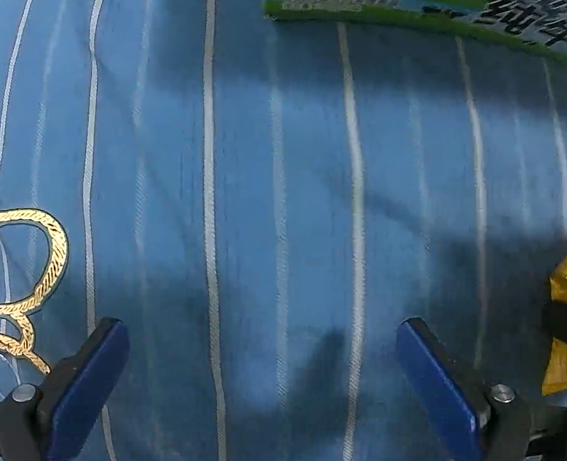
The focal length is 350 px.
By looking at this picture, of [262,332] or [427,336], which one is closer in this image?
[427,336]

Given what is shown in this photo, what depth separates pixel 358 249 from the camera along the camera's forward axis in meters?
0.149

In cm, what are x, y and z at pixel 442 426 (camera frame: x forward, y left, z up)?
(7.5, -4.4, -5.3)

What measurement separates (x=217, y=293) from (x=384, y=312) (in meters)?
0.076

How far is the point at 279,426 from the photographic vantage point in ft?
0.499

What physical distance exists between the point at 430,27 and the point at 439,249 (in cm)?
11.0

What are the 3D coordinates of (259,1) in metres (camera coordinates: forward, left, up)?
(0.144, 0.010, 0.113)

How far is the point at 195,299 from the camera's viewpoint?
0.492 feet

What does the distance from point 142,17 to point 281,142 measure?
10.3 cm

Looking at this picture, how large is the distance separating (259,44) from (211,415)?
0.183m

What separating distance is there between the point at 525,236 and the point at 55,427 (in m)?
0.204

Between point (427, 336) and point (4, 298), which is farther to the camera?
point (4, 298)

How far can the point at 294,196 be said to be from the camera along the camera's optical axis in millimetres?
148

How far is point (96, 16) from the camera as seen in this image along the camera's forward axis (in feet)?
0.475

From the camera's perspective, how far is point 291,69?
0.147 metres

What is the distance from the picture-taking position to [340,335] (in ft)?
0.493

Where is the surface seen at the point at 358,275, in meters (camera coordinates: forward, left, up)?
(0.149, -0.033, -0.020)

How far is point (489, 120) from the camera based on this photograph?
146mm

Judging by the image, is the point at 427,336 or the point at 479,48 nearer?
the point at 427,336

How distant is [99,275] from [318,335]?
10.8 cm

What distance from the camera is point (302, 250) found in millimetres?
149
